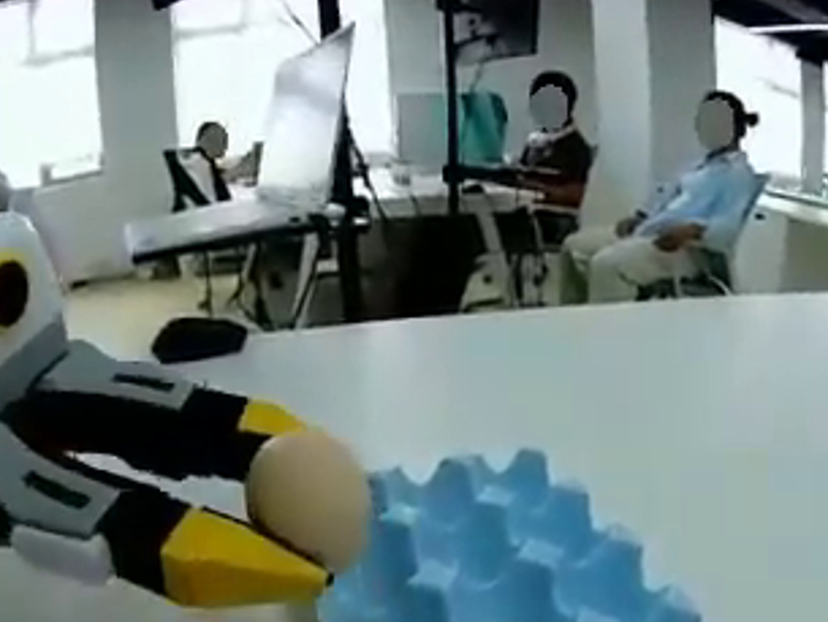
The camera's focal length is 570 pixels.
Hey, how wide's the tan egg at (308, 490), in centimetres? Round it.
Around 4 cm, I'd say.
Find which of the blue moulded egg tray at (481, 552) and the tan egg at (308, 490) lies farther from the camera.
That's the blue moulded egg tray.
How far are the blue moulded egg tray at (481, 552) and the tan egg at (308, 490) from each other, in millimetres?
I'd say 124 mm.
